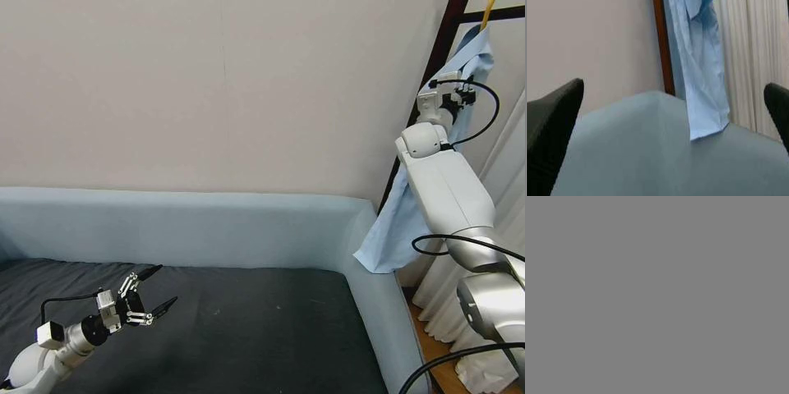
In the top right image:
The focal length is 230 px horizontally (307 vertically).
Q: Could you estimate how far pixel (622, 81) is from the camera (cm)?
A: 99.6 cm
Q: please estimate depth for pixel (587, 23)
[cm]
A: 86.9 cm
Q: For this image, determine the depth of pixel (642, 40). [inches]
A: 43.4 in
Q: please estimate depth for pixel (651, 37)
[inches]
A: 45.5 in
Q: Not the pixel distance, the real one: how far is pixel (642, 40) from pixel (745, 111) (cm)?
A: 62.2 cm
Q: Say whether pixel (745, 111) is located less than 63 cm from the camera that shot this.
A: No
